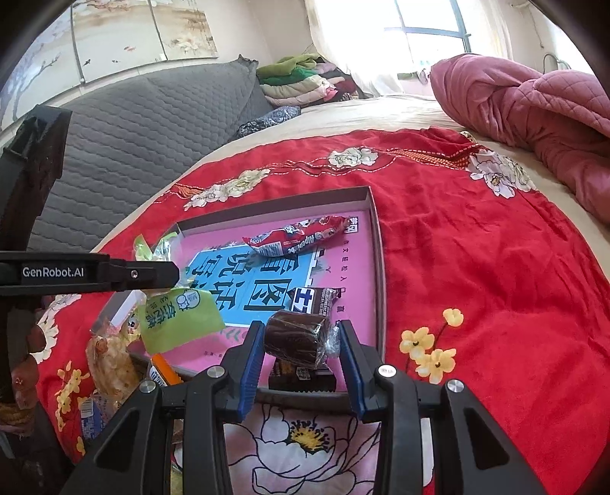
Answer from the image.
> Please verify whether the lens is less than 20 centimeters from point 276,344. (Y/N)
Y
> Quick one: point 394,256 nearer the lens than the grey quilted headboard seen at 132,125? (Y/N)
Y
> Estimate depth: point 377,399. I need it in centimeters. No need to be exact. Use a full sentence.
The distance between the lens and point 377,399 is 7 centimeters.
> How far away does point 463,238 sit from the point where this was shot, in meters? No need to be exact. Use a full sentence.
Point 463,238 has a depth from the camera of 0.18 meters.
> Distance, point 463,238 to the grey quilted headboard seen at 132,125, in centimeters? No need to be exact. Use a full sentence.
Point 463,238 and the grey quilted headboard seen at 132,125 are 107 centimeters apart.
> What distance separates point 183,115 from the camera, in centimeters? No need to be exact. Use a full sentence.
From the lens, point 183,115 is about 83 centimeters away.
